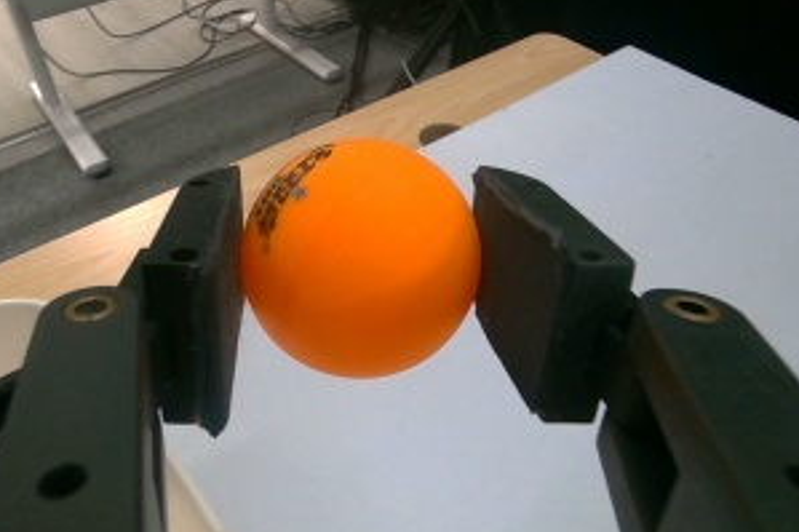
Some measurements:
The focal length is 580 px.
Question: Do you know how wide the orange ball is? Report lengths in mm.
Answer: 44 mm

